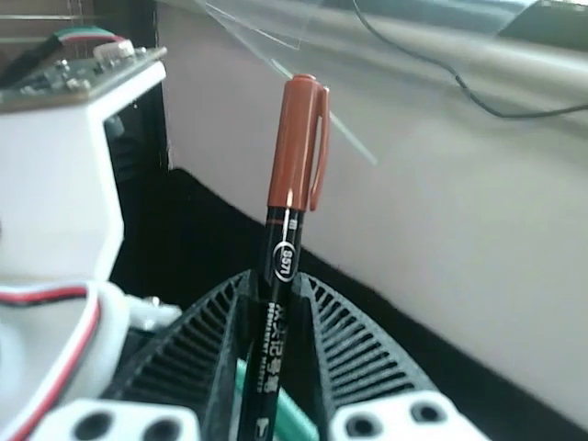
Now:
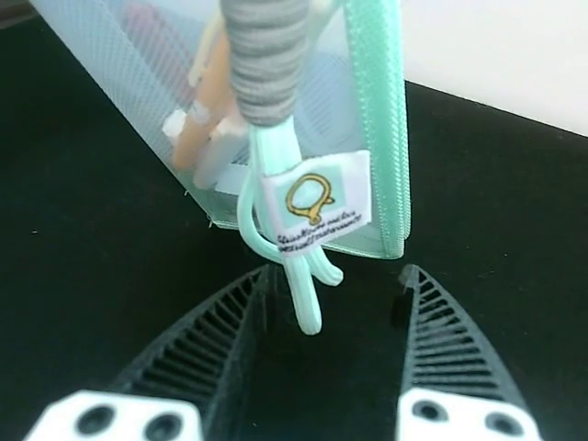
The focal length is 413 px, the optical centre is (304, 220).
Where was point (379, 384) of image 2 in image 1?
out of view
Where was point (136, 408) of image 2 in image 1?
on the gripper
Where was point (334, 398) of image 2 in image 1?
out of view
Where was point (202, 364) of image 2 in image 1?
on the gripper
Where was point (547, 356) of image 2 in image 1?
out of view
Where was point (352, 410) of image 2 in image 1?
out of view
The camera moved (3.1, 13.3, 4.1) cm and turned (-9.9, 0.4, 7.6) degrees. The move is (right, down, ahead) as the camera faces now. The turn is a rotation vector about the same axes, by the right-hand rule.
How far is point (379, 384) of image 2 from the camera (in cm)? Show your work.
Same point in image 1: out of view, so can't triangulate
Depth ~ 20.5 cm
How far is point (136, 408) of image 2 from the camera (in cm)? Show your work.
Same point in image 1: it moves with the camera, so can't triangulate
Depth ~ 7.4 cm
